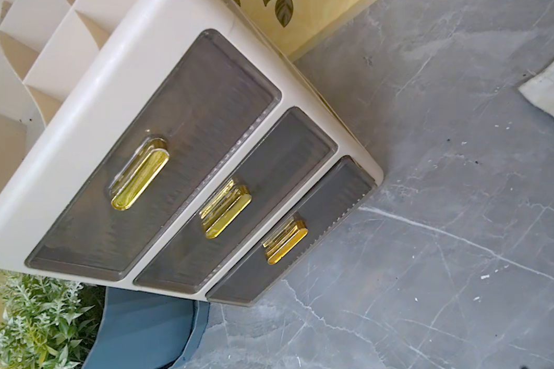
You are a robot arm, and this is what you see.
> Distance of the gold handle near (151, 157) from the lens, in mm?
The gold handle near (151, 157) appears at a camera distance of 202 mm.
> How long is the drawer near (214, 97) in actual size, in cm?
The real-world length of the drawer near (214, 97) comes to approximately 17.6 cm.
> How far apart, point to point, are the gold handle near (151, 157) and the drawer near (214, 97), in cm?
Between the gold handle near (151, 157) and the drawer near (214, 97), the distance is 4.9 cm.
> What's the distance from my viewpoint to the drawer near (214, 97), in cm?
The drawer near (214, 97) has a depth from the camera of 19.3 cm.
